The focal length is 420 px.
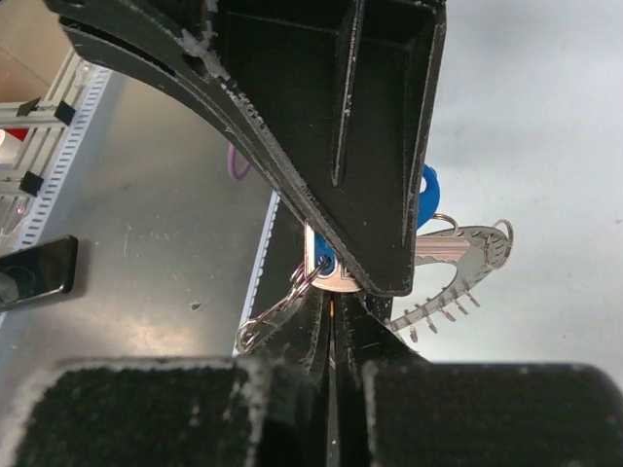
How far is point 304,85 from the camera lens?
114 mm

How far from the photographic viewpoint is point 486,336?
0.360 metres

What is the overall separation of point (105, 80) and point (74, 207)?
0.225m

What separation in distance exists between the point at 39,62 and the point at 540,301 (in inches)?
62.57

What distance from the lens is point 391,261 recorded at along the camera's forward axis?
0.384 feet

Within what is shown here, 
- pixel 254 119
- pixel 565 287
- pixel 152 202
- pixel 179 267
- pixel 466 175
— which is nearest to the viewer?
pixel 254 119

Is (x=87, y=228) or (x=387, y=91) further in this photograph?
(x=87, y=228)

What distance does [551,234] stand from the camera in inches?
14.73

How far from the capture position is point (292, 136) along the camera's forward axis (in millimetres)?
112

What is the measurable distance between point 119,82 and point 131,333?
0.407 m

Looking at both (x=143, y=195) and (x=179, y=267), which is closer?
(x=179, y=267)

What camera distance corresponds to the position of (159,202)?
21.30 inches

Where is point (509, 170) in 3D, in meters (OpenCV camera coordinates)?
(0.200, -0.063, 0.410)

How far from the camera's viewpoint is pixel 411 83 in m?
0.119

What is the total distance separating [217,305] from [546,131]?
1.274ft

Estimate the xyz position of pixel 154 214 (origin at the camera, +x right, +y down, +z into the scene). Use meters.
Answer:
(-0.196, -0.024, 0.536)

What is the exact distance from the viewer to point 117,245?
53.5cm
